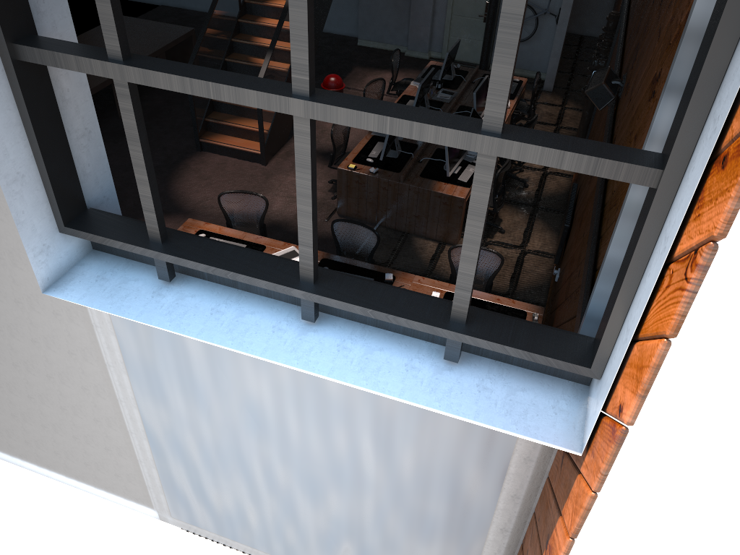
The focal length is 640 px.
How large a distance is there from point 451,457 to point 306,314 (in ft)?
4.50

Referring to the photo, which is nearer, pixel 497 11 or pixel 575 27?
pixel 497 11

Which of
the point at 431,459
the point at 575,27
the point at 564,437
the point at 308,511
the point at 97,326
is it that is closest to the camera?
the point at 564,437

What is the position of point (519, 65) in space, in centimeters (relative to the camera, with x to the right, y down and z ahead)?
(301, -425, 1284)

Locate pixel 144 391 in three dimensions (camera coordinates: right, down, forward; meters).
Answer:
(-1.48, 0.74, 4.19)

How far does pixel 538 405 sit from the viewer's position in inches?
96.6

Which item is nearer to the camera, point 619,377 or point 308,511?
point 619,377

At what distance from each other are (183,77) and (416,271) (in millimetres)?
6043

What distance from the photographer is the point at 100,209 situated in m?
3.06

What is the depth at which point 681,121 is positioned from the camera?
5.55ft

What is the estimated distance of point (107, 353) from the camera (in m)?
4.06

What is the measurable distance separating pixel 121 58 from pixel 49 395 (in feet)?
10.9

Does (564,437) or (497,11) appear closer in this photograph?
(564,437)

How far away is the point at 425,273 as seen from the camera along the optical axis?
26.3ft

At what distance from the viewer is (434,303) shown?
2510mm

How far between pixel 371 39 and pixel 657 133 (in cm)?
1254

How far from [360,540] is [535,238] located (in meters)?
5.38

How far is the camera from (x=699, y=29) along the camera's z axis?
6.18 feet

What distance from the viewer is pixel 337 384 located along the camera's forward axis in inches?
136

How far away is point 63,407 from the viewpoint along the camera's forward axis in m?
4.72

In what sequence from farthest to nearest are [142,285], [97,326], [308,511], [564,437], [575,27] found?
[575,27] > [308,511] > [97,326] > [142,285] > [564,437]

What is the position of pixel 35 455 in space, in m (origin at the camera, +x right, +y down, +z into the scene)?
(-2.84, 1.51, 5.44)

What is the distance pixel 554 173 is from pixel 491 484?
740cm
